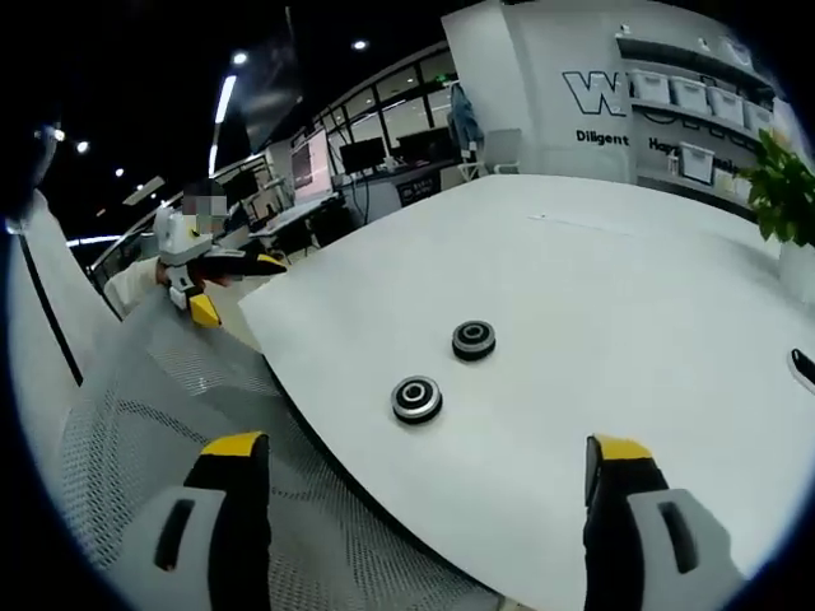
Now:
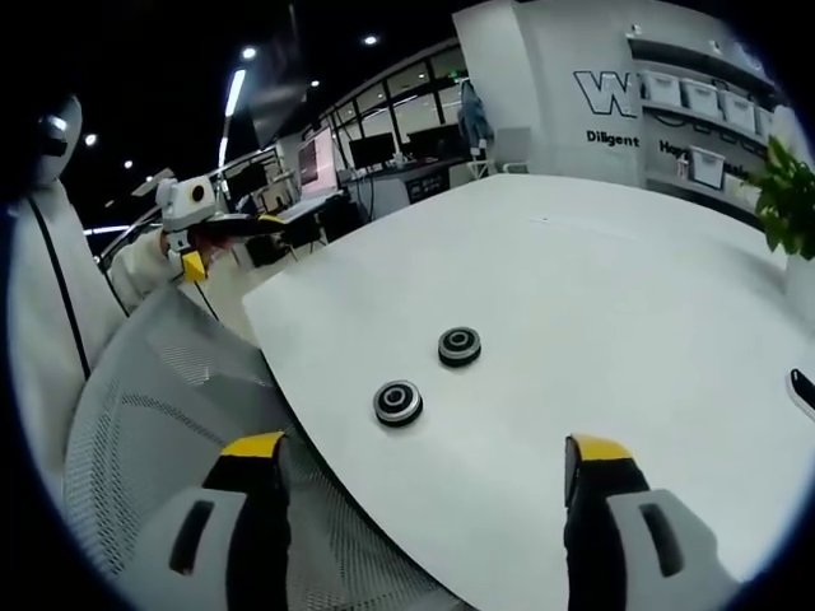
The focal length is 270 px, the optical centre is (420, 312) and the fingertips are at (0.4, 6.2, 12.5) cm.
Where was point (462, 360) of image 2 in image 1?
[478, 354]
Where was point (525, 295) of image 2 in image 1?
[532, 289]
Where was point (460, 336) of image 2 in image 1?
[474, 329]
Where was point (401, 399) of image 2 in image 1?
[421, 394]
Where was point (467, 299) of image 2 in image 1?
[475, 294]
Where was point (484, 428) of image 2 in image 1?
[506, 421]
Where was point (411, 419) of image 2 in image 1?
[431, 416]
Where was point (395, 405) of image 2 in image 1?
[414, 401]
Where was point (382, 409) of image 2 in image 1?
[401, 405]
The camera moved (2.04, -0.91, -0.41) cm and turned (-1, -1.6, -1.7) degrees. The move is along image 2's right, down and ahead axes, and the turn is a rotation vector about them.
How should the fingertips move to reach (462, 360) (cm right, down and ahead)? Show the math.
Same point in image 1: (478, 354)
Lens distortion: small
With the camera's turn undone = (478, 354) rotated by (1, 1.6, 1.7) degrees = (485, 351)
Shift in x = 485 - 462 = 23 px
Pixels from centre = 485 - 420 = 65 px
Depth = (focal length × move right - pixels from centre × move ahead) / shift = (270 × 2.04 - 65 × (-0.41)) / 23 = (550.8 - (-26.65)) / 23 = 577.45 / 23 = 25.1 cm
Right of the camera ≈ 4.0 cm
Down from the camera ≈ 4.6 cm
Offset = (right, down, depth) - fingertips = (4.0, 4.6, 25.1) - (0.4, 6.2, 12.5) = (3.6, -1.6, 12.6) cm
Would the fingertips close on that exact spot? no
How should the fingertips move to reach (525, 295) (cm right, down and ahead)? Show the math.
Same point in image 1: (532, 289)
Lens distortion: too large to triangulate
Estimated depth ≈ 32.7 cm
Right of the camera ≈ 13.4 cm
Down from the camera ≈ -2.1 cm
Offset = (right, down, depth) - fingertips = (13.4, -2.1, 32.7) - (0.4, 6.2, 12.5) = (13.0, -8.3, 20.2) cm
Would the fingertips close on that exact spot? no
